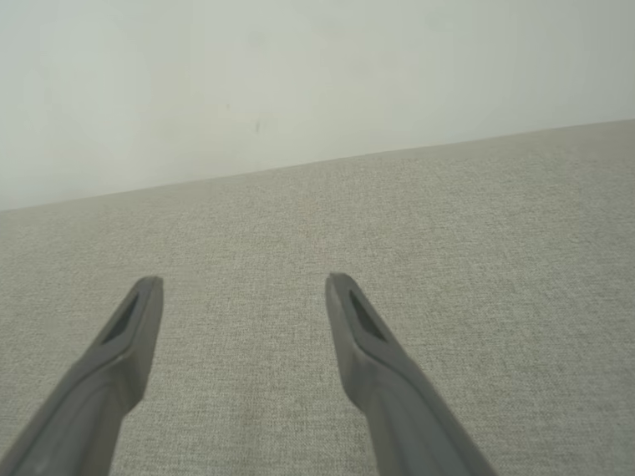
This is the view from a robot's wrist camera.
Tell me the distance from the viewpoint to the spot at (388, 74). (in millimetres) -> roughly 531 millimetres
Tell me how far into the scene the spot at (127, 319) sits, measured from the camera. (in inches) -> roughly 3 inches
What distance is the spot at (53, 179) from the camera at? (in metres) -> roughly 0.60 metres
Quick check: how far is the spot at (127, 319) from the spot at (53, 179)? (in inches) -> roughly 25 inches
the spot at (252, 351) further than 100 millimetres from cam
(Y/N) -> Y
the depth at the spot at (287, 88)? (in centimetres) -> roughly 54 centimetres
